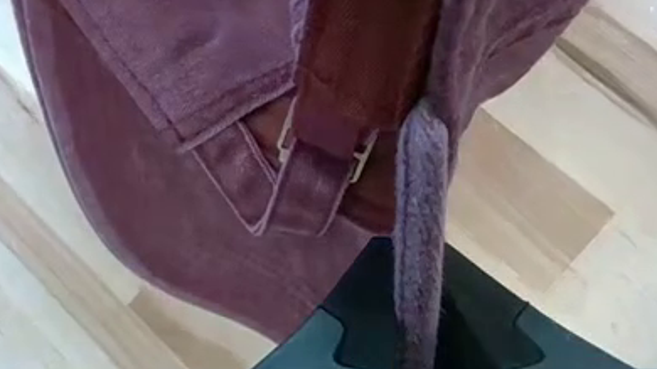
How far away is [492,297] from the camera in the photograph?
7.7cm

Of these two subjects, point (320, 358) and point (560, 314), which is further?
point (560, 314)

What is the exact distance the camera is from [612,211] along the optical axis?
20.9 centimetres

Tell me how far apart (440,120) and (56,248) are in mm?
264

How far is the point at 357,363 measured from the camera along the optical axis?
6.1cm

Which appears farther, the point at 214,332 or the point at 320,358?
the point at 214,332

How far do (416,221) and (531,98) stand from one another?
0.541 feet

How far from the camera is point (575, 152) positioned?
0.213 meters

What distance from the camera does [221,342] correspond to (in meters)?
0.260

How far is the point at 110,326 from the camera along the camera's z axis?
277 mm

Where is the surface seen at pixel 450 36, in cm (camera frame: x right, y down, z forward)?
(1.6, -2.0, 7.2)

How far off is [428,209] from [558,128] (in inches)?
6.46

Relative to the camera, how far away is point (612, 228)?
0.209 meters

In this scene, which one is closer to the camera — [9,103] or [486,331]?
[486,331]

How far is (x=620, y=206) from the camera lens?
20.8 cm

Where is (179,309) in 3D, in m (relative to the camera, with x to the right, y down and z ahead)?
(-0.070, 0.059, 0.267)

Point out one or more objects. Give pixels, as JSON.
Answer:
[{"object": "buckle", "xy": [363, 159]}]

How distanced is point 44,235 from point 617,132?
0.273 m
